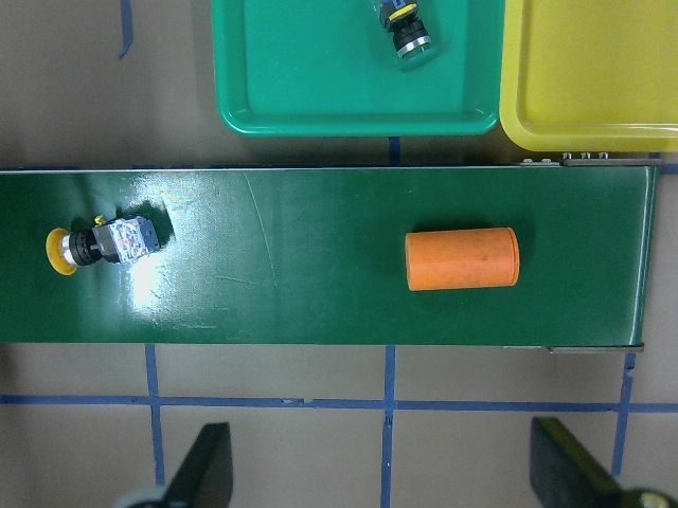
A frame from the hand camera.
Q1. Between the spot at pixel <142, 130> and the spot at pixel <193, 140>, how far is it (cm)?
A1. The distance is about 4.9 cm.

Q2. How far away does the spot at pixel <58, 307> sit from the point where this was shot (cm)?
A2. Approximately 42.6 cm.

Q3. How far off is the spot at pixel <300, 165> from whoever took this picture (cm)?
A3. 46.3 cm.

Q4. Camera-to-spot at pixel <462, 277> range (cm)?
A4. About 38.0 cm.

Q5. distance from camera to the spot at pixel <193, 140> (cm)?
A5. Approximately 46.5 cm.

